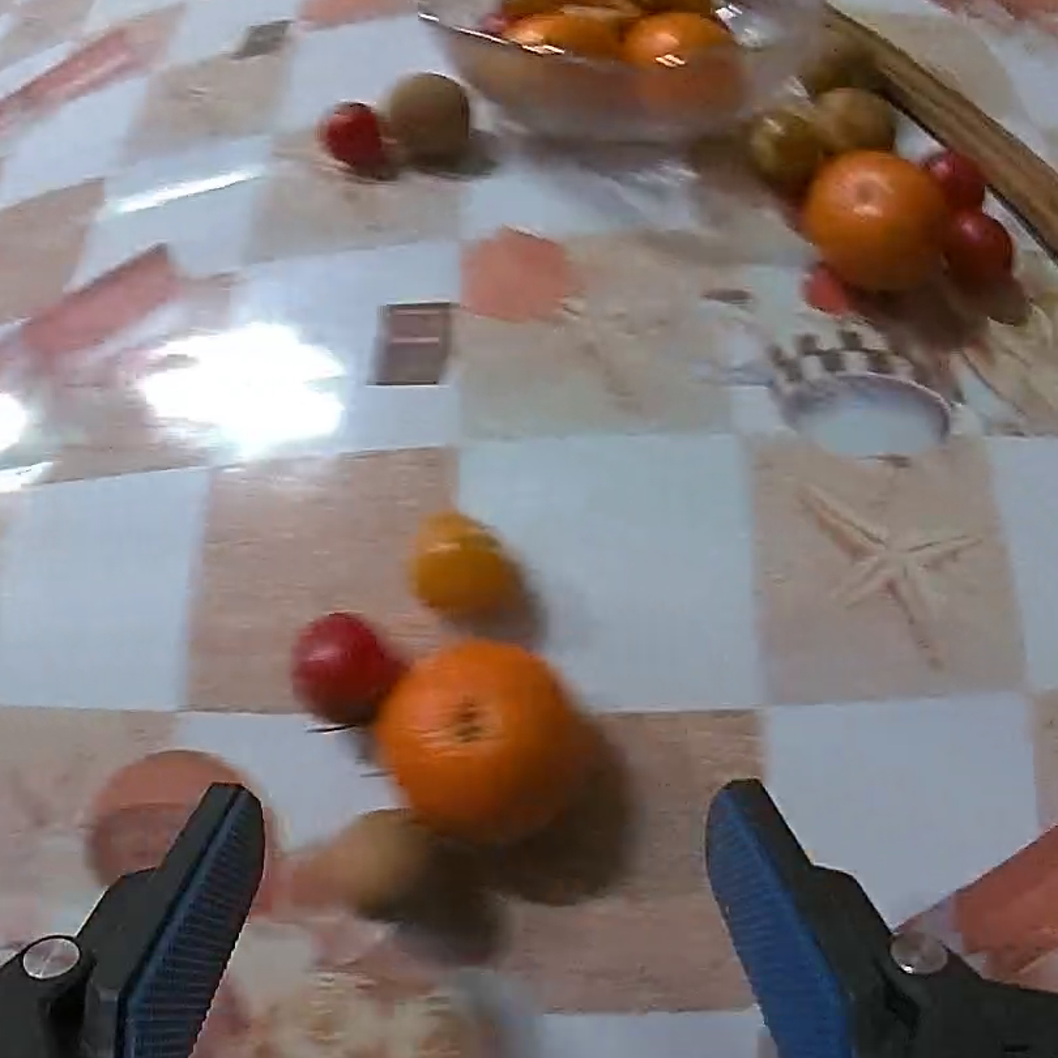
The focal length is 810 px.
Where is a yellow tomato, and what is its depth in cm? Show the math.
Pixel: (460, 563)
Opposite edges: (414, 545), (517, 596)
Size in the image = √((517 − 414)² + (596 − 545)²) = 115 px
Real size ≈ 2.4 cm
Distance = focal length × real size ÷ size in the image = 810 × 2.4 ÷ 115 = 16.9 cm
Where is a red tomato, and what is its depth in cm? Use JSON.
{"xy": [355, 132], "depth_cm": 20.8}
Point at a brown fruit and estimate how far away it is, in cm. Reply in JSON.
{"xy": [385, 857], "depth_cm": 14.1}
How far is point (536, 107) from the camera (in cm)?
18.7
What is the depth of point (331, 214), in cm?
21.6
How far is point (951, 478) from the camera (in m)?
0.167
